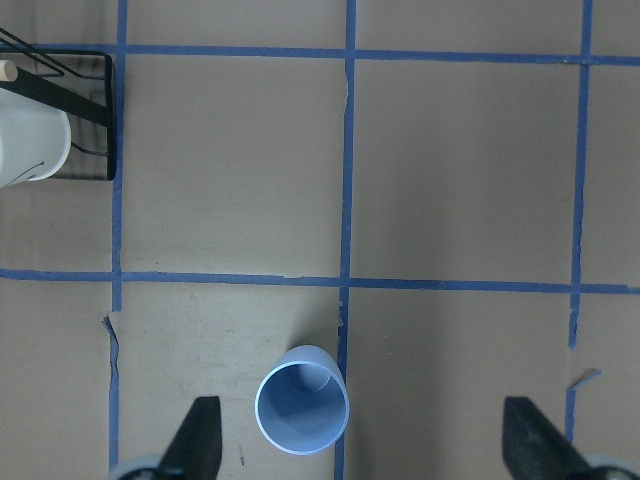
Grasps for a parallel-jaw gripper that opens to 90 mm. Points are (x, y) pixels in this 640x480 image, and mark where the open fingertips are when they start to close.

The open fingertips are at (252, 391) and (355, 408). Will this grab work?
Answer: Yes

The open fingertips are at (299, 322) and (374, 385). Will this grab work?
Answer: No

